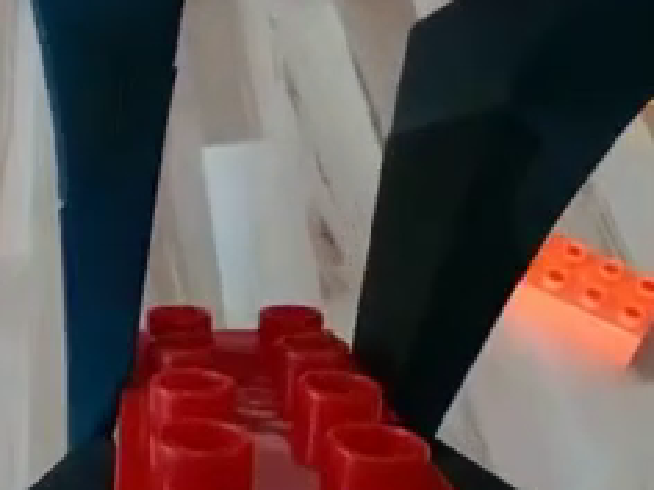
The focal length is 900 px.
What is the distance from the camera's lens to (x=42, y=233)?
0.426m

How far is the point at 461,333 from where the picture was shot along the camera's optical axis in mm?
113

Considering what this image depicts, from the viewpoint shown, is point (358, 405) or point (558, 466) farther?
point (558, 466)

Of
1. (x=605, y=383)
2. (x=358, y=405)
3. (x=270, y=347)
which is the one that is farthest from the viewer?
(x=605, y=383)

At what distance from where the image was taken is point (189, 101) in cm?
49.0

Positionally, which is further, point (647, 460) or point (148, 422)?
point (647, 460)

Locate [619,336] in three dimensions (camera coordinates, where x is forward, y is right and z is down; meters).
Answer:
(0.384, 0.116, 0.038)

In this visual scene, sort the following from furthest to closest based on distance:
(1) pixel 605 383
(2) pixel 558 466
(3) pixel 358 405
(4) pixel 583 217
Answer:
(4) pixel 583 217 → (1) pixel 605 383 → (2) pixel 558 466 → (3) pixel 358 405

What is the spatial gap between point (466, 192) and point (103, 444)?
0.167 feet

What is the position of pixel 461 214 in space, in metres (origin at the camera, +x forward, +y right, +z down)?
(0.109, 0.015, -0.003)

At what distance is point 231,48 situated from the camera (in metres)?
0.519

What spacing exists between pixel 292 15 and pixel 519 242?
450 millimetres

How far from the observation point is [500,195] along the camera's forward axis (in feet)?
0.359

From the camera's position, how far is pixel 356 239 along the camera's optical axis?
43.2cm

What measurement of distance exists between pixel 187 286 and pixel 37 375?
0.080m

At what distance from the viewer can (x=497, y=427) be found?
371 mm

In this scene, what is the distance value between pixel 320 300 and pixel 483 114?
30.1 centimetres

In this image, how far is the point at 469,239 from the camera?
0.110m

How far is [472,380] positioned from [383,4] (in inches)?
10.11

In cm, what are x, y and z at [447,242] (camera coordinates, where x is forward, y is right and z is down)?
(11.0, 1.4, 0.0)

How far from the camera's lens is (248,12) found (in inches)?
21.27

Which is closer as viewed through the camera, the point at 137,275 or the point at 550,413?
the point at 137,275

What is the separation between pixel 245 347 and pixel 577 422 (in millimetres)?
279
